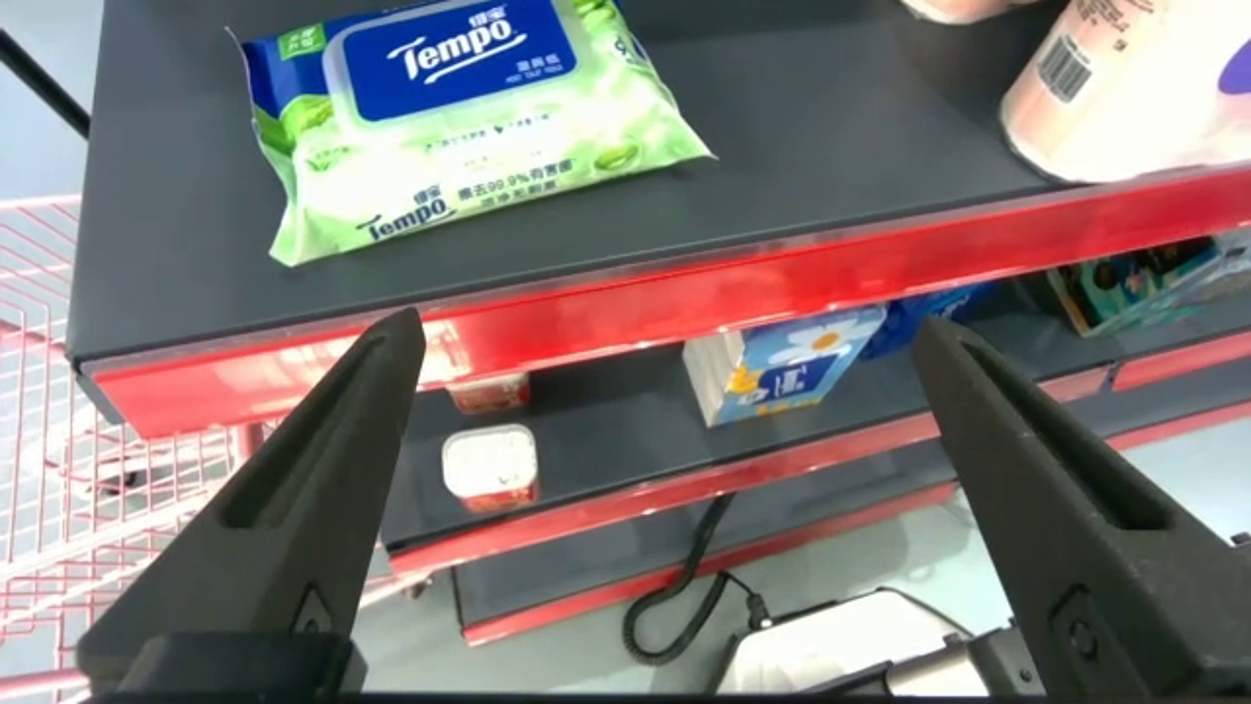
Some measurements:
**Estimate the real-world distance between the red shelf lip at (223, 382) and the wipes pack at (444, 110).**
15.6 cm

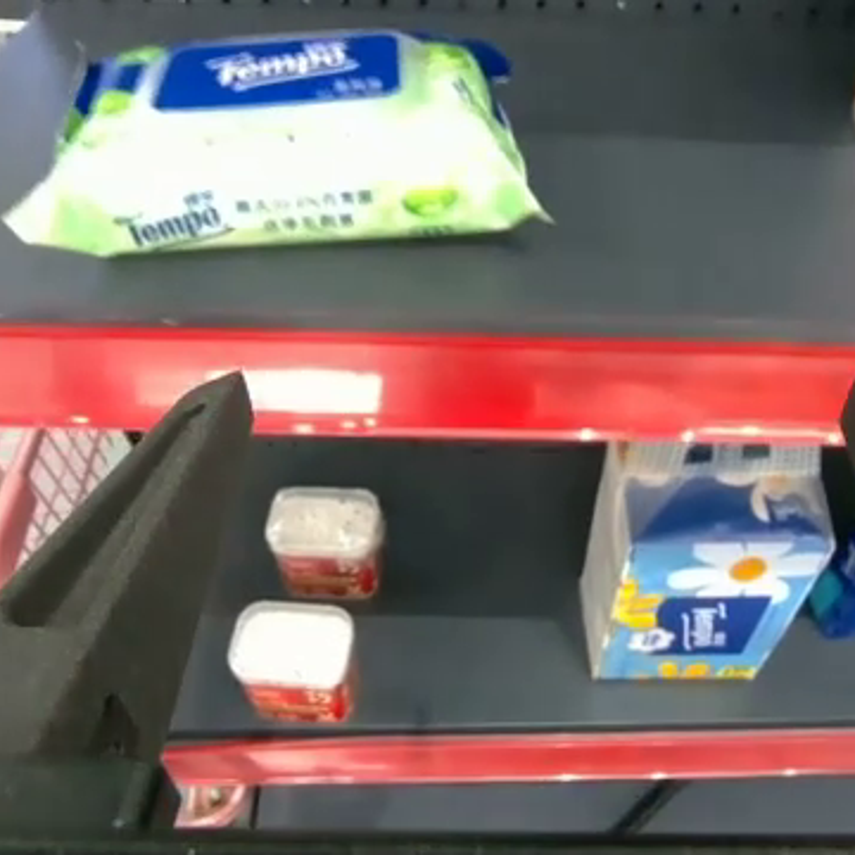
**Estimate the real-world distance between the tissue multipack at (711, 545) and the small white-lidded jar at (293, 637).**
30.4 cm

